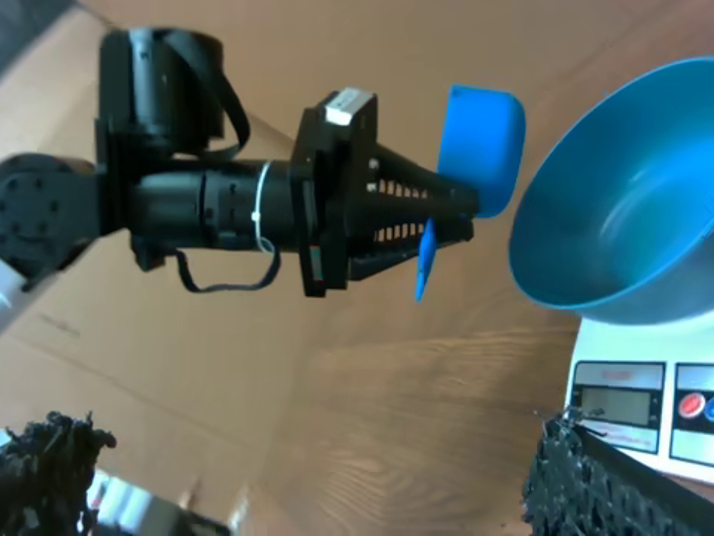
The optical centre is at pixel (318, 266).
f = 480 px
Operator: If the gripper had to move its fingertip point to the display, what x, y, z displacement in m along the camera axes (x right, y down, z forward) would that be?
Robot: (0.193, 0.052, 0.206)
